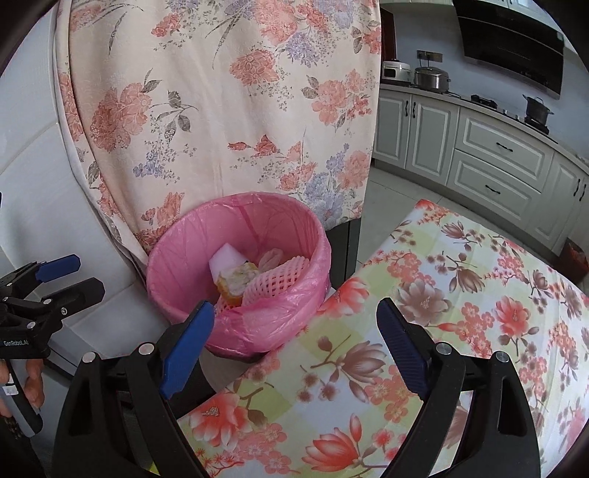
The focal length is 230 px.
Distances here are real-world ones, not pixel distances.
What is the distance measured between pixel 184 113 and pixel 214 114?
0.053 metres

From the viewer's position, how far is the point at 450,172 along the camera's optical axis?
132.9 cm

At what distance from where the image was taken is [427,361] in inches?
2.46

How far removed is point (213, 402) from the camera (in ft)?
0.641

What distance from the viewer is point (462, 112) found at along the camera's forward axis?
1012mm

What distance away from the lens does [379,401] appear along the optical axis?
18.1 cm

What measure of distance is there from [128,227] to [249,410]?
306 millimetres

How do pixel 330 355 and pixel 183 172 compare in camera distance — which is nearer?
pixel 330 355

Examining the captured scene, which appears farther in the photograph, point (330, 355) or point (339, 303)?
point (339, 303)

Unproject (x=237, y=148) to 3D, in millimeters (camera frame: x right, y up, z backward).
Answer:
(-104, 171, -377)

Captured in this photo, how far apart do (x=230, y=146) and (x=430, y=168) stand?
5.369 feet

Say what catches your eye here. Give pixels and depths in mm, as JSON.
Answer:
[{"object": "floral tablecloth", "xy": [460, 312], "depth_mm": 235}, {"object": "bin", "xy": [235, 331], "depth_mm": 185}]

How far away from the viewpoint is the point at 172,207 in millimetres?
328

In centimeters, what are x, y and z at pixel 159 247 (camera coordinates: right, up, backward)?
(-19.4, -0.6, -28.2)

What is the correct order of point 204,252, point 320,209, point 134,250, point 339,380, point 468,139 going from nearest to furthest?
point 339,380 < point 134,250 < point 204,252 < point 320,209 < point 468,139

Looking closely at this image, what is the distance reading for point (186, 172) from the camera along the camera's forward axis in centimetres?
33.7

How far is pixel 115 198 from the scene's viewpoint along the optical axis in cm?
26.5

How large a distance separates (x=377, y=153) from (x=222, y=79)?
5.888 feet
